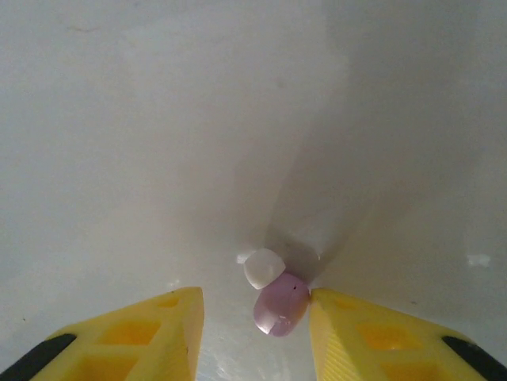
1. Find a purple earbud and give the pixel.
(280, 305)
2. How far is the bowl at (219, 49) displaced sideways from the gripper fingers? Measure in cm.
Bowl not found
